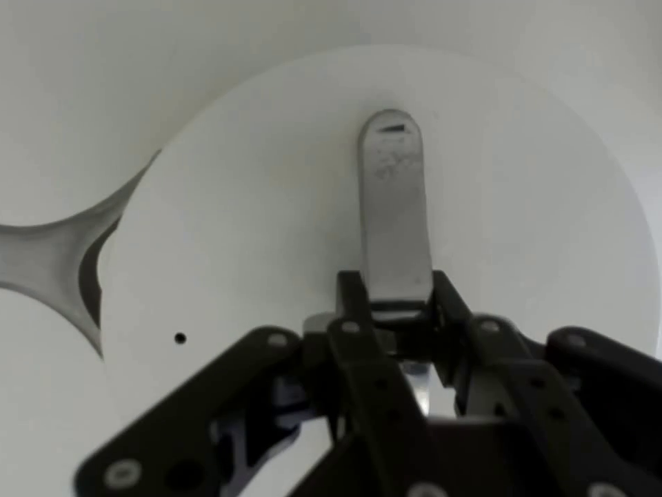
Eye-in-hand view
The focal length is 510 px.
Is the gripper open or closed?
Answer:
The gripper is closed around a grey strip.
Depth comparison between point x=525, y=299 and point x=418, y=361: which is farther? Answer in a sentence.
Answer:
In terms of distance to the camera, between point x=525, y=299 and point x=418, y=361 the larger belongs to point x=525, y=299.
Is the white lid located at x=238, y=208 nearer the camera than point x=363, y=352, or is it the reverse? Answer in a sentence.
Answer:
Of the white lid located at x=238, y=208 and point x=363, y=352, the shallower in depth is point x=363, y=352.
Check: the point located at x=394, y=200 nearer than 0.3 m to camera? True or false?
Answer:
True.
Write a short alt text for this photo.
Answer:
A black robot gripper holds a grey metal strip above a round white object.
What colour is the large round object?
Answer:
It is white.
